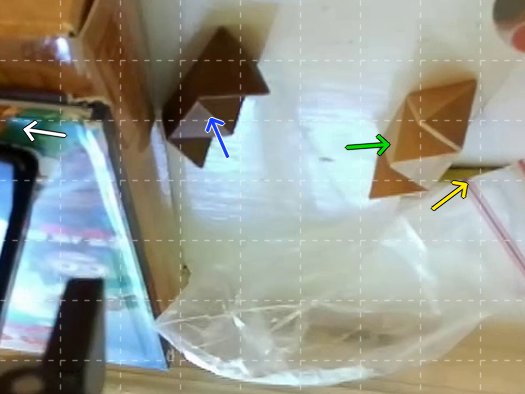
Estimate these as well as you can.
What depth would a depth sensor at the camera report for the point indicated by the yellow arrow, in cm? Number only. 29
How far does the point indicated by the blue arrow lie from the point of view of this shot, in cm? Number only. 29
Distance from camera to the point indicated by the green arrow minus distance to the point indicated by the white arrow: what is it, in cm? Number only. 9
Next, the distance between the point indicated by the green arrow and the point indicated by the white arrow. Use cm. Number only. 15
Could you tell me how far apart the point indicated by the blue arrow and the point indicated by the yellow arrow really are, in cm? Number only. 9
